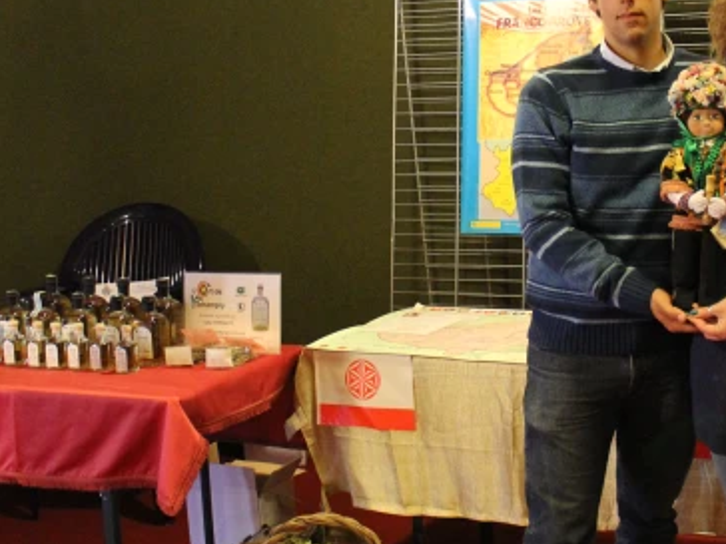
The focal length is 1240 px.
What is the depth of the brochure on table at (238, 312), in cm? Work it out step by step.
Opposite edges: (183, 312), (281, 312)
Actual size: about 24.5 cm
Size in the image = 281 - 183 = 98 px
Depth = focal length * actual size / size in the image = 1240 * 24.5 / 98 = 310.0 cm
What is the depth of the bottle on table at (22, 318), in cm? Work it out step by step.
Opposite edges: (28, 292), (24, 338)
Actual size: about 11.7 cm
Size in the image = sqrt((28 - 24)^2 + (338 - 292)^2) = 46 px
Depth = focal length * actual size / size in the image = 1240 * 11.7 / 46 = 315.4 cm
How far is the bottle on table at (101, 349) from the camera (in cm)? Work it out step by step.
Opposite edges: (104, 321), (100, 371)
Actual size: about 12.3 cm
Size in the image = sqrt((104 - 100)^2 + (371 - 321)^2) = 50 px
Depth = focal length * actual size / size in the image = 1240 * 12.3 / 50 = 305.0 cm
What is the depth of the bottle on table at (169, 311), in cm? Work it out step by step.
Opposite edges: (166, 277), (170, 345)
Actual size: about 17.5 cm
Size in the image = sqrt((170 - 166)^2 + (345 - 277)^2) = 68 px
Depth = focal length * actual size / size in the image = 1240 * 17.5 / 68 = 319.1 cm
